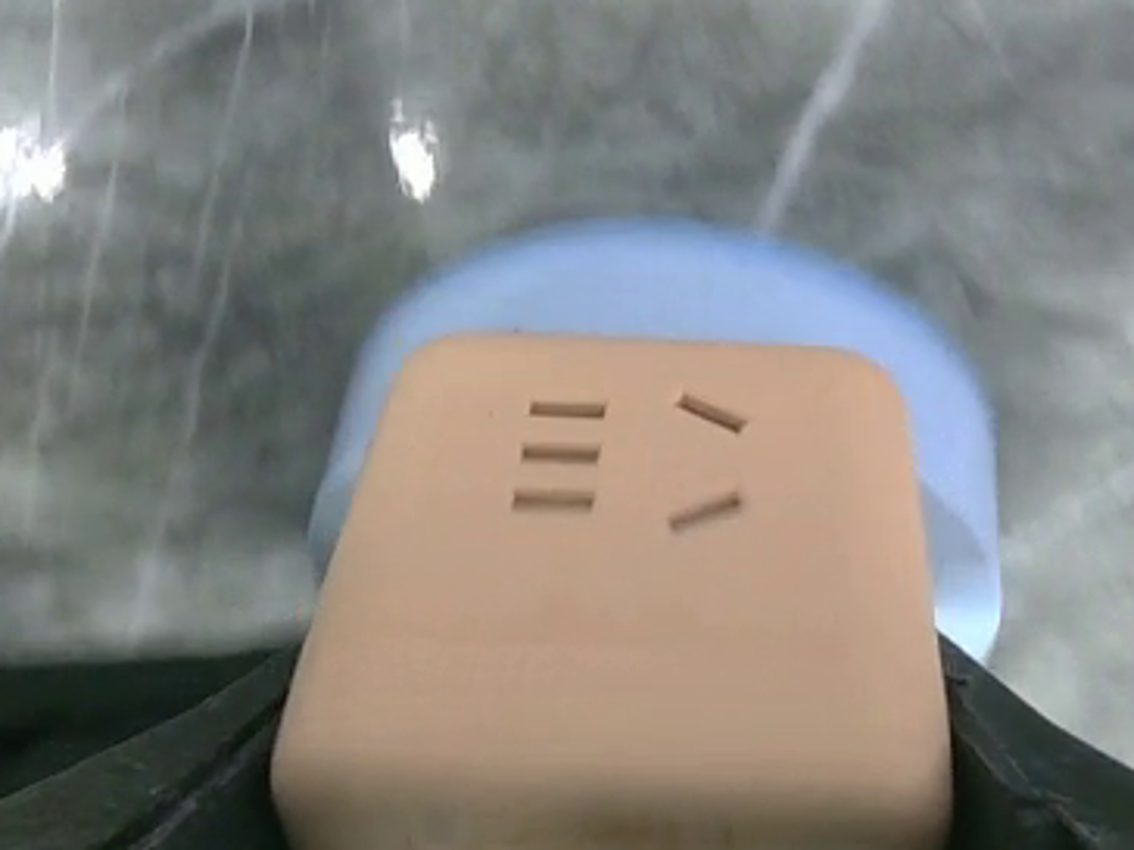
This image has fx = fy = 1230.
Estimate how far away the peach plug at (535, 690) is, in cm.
10.6
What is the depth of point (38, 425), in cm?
20.8
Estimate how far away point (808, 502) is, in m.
0.11
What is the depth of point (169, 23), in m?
0.17
